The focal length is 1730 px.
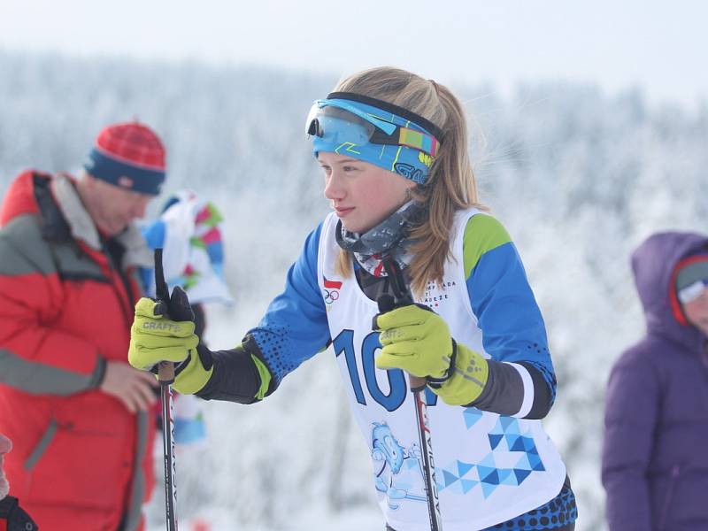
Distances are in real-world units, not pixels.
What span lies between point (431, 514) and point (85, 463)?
299 centimetres

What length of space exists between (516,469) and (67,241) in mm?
2998

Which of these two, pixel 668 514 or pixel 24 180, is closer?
pixel 668 514

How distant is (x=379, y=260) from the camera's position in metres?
4.49

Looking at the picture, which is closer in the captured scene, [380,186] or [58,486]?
[380,186]

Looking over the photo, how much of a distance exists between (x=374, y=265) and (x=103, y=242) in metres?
2.87

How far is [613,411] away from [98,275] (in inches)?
87.0

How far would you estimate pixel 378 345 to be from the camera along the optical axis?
4414 millimetres

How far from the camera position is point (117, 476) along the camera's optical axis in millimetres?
6887

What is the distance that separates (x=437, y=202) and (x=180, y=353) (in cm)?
89

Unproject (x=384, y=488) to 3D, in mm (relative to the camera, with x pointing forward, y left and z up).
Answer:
(4652, -82, -599)

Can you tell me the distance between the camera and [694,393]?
589cm

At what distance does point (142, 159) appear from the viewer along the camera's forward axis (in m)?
7.57

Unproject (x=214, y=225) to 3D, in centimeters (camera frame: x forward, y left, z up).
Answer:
(913, 74, 21)

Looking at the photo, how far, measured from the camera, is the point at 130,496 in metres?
7.00

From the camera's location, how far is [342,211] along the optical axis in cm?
439

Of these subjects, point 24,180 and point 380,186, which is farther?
point 24,180

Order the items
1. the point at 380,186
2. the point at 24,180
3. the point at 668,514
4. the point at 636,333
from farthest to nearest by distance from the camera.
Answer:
the point at 636,333 → the point at 24,180 → the point at 668,514 → the point at 380,186

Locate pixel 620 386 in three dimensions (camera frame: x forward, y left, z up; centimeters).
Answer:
(594, -92, -41)

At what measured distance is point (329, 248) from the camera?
477 centimetres

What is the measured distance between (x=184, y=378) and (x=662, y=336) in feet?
8.18

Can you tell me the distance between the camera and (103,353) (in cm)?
698

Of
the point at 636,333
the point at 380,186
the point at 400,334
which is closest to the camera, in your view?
the point at 400,334
